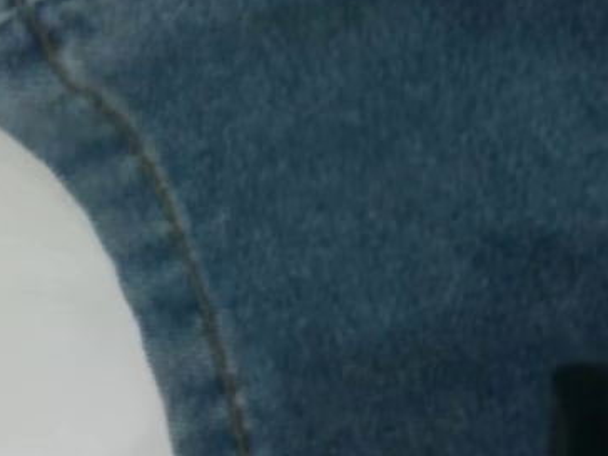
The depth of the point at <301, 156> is 165 millimetres.
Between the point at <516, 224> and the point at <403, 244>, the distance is 18 millimetres.
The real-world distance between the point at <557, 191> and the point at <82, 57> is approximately 81 millimetres.
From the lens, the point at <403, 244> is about 160 millimetres away.
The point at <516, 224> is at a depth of 154 millimetres.
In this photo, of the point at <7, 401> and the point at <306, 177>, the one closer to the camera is the point at <306, 177>.
